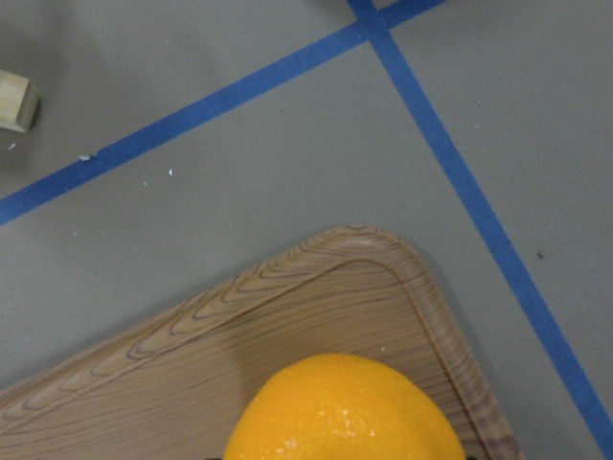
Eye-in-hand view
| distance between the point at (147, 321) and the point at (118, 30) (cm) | 12.5 |
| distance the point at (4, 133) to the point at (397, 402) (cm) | 18.7 |
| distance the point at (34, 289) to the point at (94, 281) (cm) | 2.4 |
